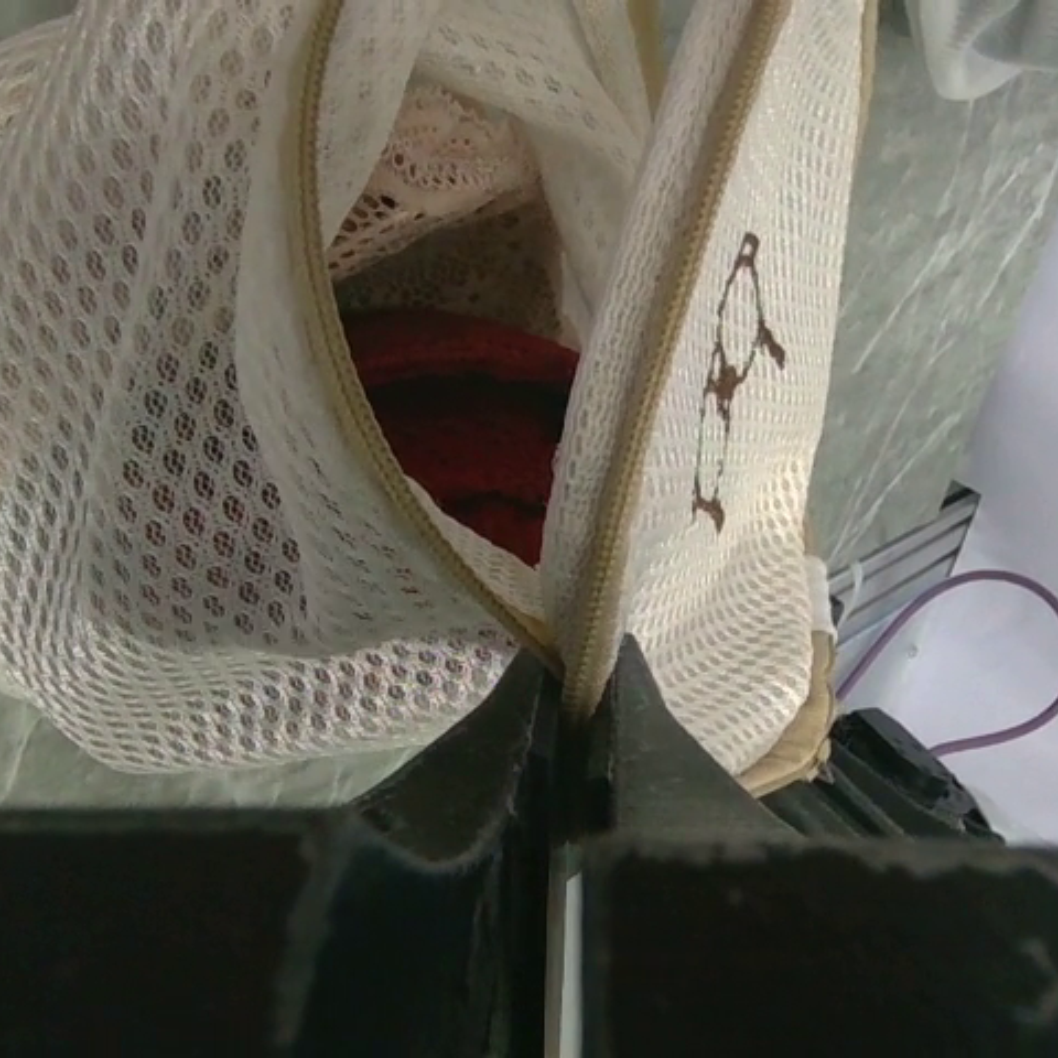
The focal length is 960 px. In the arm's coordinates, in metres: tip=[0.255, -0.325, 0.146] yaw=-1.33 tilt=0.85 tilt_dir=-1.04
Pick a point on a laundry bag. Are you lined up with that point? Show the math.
Laundry bag: at (225, 208)
Spot straight below the gripper: (183, 366)
Offset right in the picture ≈ -0.019 m (measured parallel to the ground, though from here the point appears right of the landing spot)
Offset up in the picture ≈ 0.062 m
Picture right, in the arm's axes = (cos(yaw), sin(yaw)) = (cos(-1.33), sin(-1.33)) = (0.238, -0.971)
Picture up, in the arm's axes = (-sin(yaw), cos(yaw)) = (0.971, 0.238)
Move = offset right · picture right + offset up · picture up = -0.019 · (0.238, -0.971) + 0.062 · (0.971, 0.238) = (0.056, 0.033) m
Target = tip + move = (0.255, -0.325) + (0.056, 0.033) = (0.311, -0.292) m
Distance to move = √(0.056² + 0.033²) = 0.065 m
Lined up (within 0.02 m)? 0.065 ≥ 0.02, so no
